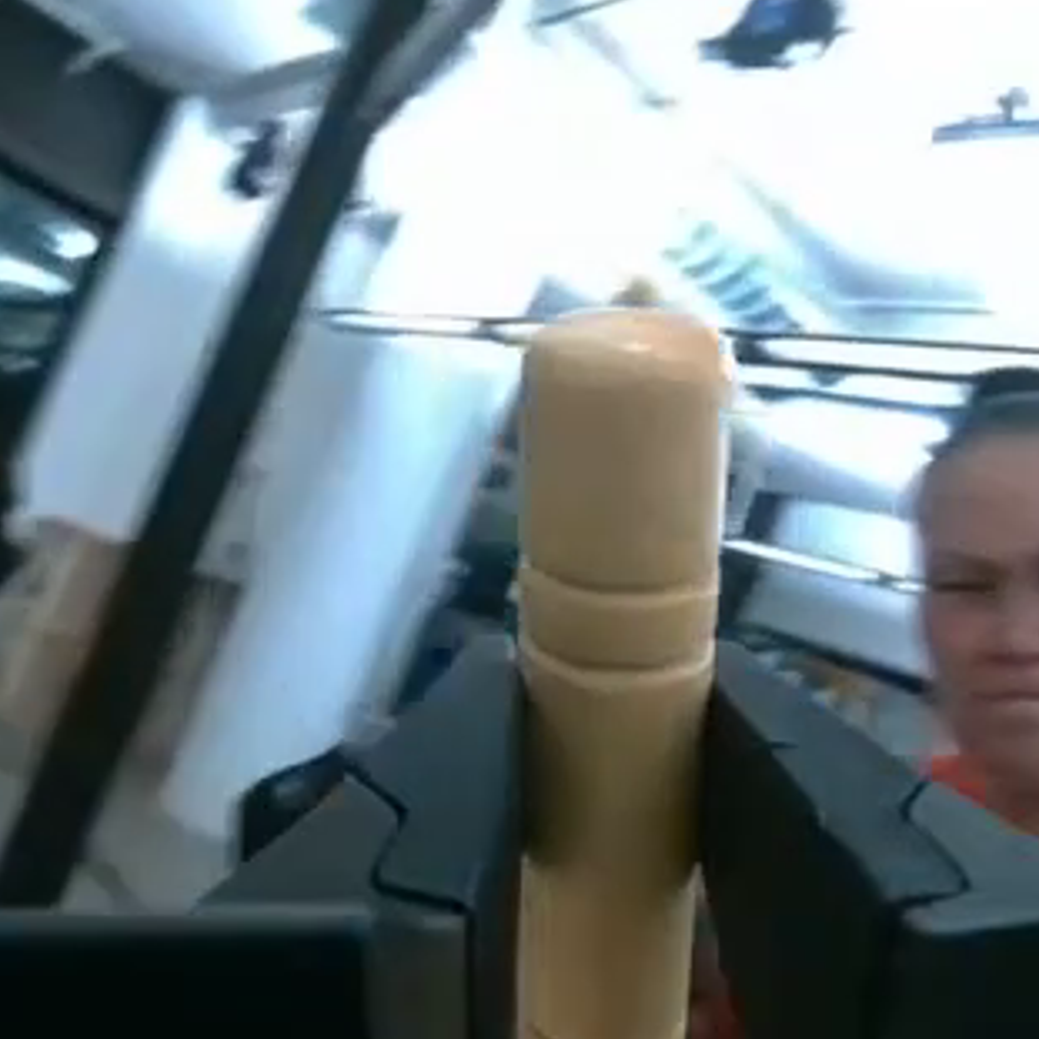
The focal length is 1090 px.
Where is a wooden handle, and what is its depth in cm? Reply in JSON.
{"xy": [626, 389], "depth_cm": 7.9}
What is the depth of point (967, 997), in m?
0.050
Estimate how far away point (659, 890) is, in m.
0.092
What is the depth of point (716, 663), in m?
0.098
